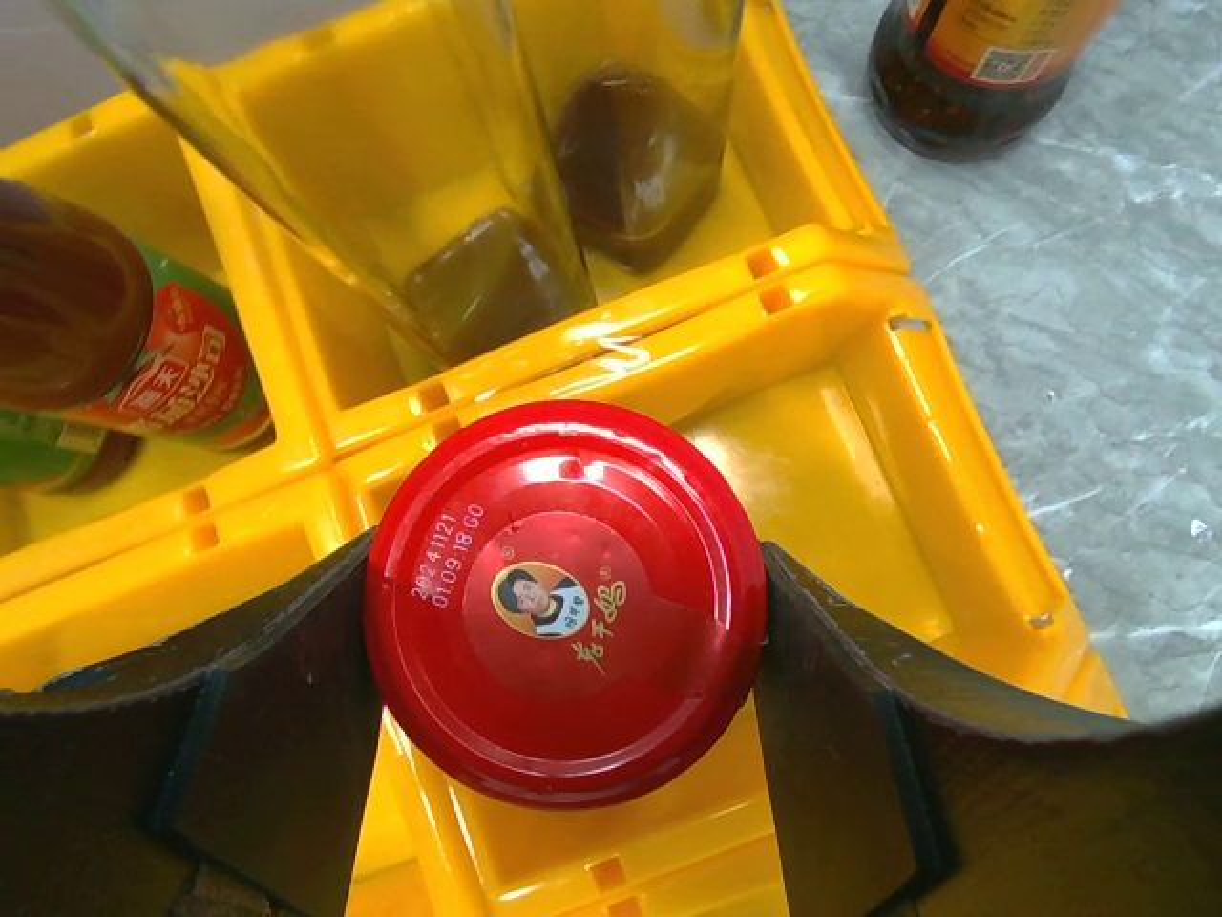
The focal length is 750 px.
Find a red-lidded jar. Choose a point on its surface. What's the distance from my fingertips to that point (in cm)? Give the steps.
Where the fingertips would meet: at (578, 552), depth ≈ 14.9 cm
Red-lidded jar: at (566, 610), depth ≈ 11.4 cm
Forward = object depth - fingertip depth = 11.4 - 14.9 = -3.5 cm
Right of the fingertips ≈ -0.1 cm
Down from the fingertips ≈ 0.5 cm
Total distance = √(forward² + right² + down²) = √((-3.5)² + (-0.1)² + 0.5²) = 3.5 cm
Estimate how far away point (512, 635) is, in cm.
11.3
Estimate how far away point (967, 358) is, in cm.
25.9
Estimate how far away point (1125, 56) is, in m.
0.27
